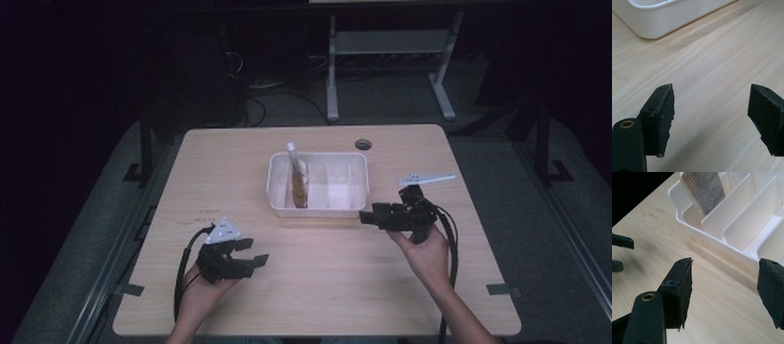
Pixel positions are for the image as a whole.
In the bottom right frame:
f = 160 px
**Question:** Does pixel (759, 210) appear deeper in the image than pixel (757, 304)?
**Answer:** Yep.

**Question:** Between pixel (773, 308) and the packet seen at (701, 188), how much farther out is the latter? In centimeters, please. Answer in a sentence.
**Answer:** Depth-wise, the packet seen at (701, 188) exceeds pixel (773, 308) by 14.4 cm.

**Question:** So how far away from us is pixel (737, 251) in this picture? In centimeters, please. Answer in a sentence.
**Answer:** Along the camera's viewing axis, pixel (737, 251) is 19.2 cm out.

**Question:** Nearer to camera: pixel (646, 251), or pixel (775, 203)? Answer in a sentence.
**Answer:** Of pixel (646, 251) and pixel (775, 203), the one in front from the camera's view is pixel (775, 203).

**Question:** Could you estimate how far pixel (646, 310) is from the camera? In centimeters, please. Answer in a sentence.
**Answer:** Pixel (646, 310) appears at a camera distance of 6.0 cm.

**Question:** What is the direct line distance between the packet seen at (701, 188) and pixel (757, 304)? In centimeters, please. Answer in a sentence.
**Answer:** The segment joining the packet seen at (701, 188) and pixel (757, 304) has a length of 17.7 cm.

